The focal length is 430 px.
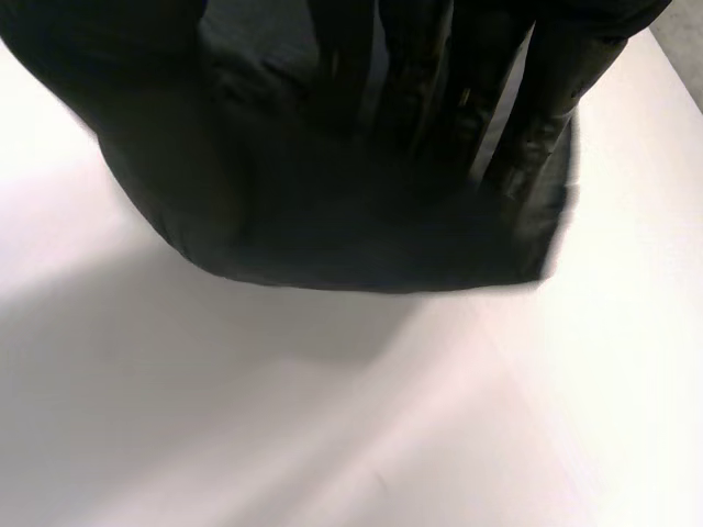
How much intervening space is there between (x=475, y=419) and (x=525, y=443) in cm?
3.9

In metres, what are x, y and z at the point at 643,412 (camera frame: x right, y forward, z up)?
(0.212, 0.307, -0.109)

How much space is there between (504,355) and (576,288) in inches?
3.72

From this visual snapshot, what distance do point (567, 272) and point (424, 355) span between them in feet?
0.483

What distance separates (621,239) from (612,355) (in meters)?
0.109

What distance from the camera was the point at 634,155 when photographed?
43.1 centimetres

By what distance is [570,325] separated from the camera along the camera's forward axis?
0.298 metres

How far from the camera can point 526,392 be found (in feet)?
0.855

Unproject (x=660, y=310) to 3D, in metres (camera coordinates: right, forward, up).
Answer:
(0.263, 0.361, -0.042)

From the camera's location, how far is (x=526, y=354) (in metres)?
0.271

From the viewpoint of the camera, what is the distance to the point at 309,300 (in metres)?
0.212

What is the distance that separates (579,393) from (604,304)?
0.263ft

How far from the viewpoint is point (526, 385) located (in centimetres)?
26.3

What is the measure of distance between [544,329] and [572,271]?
61 millimetres

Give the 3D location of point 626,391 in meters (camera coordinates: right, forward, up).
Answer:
(0.199, 0.306, -0.094)

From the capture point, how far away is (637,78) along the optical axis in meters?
0.497

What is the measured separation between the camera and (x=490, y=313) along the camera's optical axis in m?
0.267

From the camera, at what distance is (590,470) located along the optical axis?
26.7 cm

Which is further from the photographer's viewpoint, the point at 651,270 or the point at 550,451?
the point at 651,270
